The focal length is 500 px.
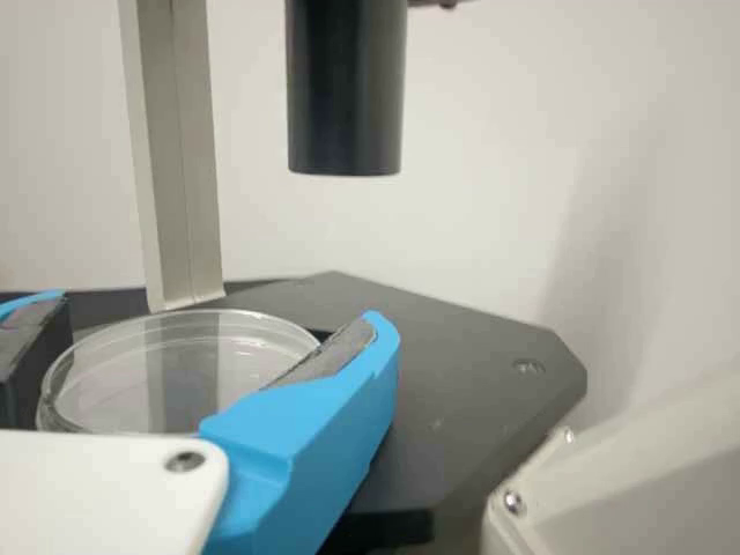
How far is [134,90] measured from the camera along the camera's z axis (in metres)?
0.276

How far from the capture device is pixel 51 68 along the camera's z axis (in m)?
0.796

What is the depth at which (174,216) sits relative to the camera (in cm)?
30.3

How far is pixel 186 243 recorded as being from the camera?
1.031 ft

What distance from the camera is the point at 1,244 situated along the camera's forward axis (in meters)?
0.903

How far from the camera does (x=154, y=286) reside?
305mm

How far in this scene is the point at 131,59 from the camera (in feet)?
0.891
